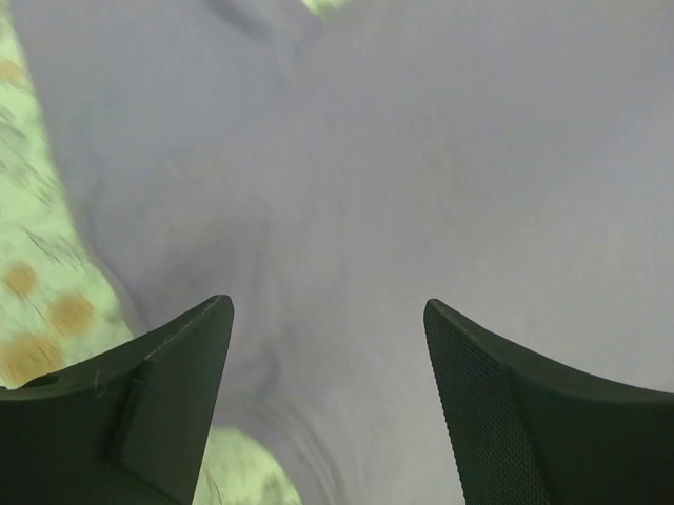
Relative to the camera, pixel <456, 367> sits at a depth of 4.4 in.
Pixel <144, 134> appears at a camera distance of 10.7 in.
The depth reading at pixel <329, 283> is 11.9 in.
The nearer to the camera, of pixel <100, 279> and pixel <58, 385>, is pixel <58, 385>.
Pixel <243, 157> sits 11.2 in from the camera.
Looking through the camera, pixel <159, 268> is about 11.0 in away.
